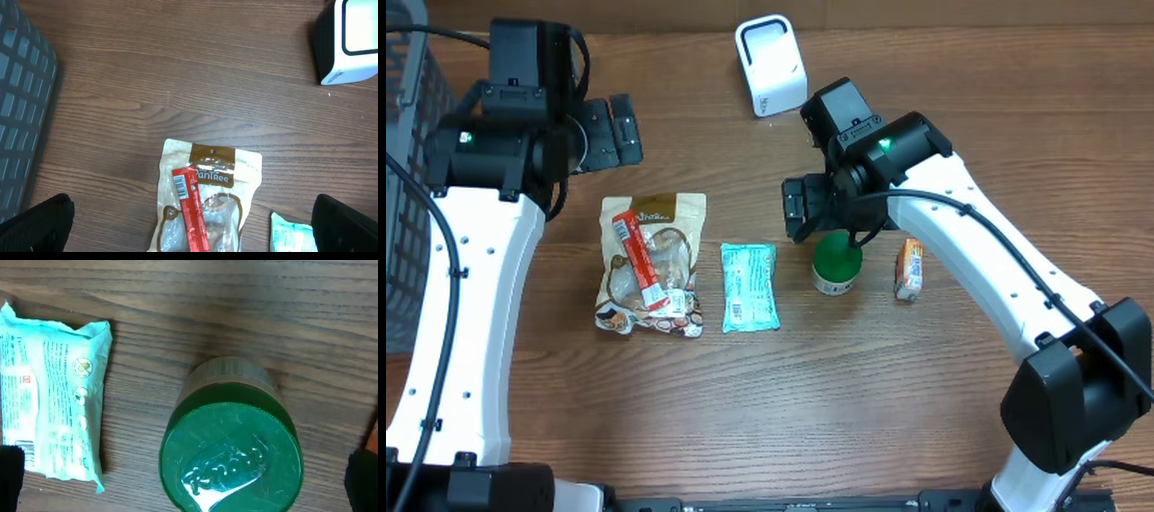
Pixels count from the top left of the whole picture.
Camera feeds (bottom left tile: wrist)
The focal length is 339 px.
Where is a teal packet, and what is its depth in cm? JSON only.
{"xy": [54, 400], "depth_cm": 22.6}
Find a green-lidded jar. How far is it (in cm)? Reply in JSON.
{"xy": [232, 457], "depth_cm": 14.9}
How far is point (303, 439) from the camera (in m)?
0.23
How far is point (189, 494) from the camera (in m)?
0.15
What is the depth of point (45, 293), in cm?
23.5
